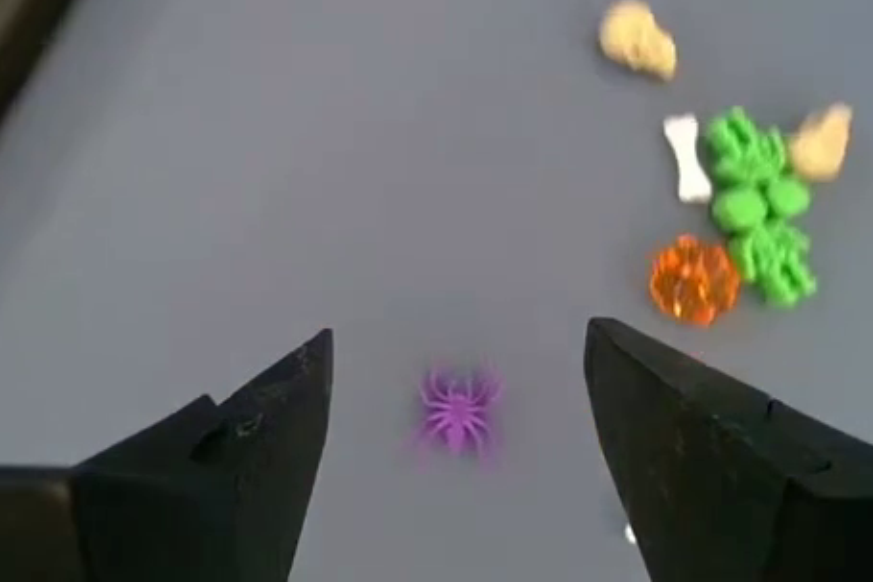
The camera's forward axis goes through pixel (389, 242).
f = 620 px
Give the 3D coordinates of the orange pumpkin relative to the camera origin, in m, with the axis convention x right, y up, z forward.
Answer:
(0.086, -0.011, 0.174)
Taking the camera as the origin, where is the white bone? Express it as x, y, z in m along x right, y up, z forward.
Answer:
(0.088, 0.025, 0.184)
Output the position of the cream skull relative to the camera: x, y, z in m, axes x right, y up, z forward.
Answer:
(0.074, 0.060, 0.184)
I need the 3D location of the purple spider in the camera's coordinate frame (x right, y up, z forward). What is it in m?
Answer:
(0.019, -0.047, 0.175)
